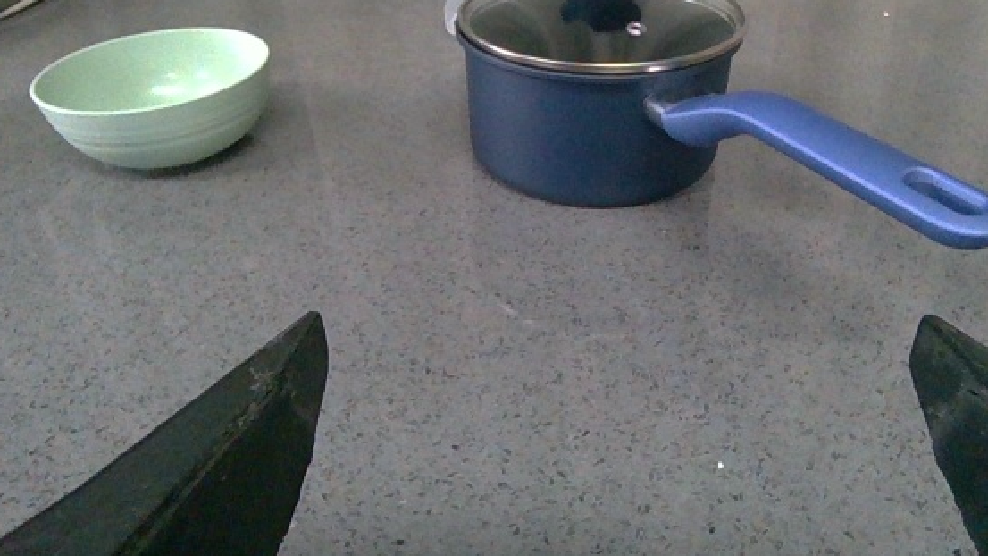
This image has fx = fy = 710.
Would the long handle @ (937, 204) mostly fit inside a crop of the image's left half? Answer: no
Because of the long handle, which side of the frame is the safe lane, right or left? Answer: left
